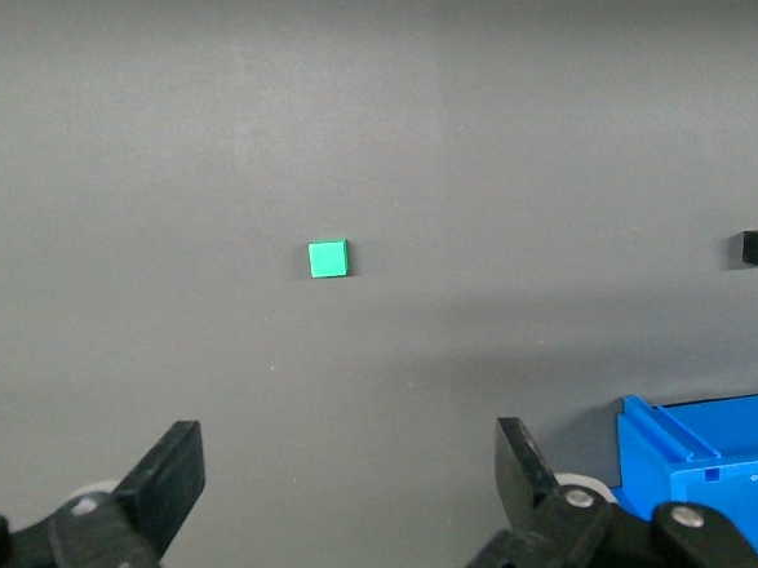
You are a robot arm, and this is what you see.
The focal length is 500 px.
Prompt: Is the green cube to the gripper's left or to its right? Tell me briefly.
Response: Left, that's it.

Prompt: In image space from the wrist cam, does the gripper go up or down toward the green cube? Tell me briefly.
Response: It's up.

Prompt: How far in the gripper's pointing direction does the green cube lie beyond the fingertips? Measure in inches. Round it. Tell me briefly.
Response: That'd be 14 in.

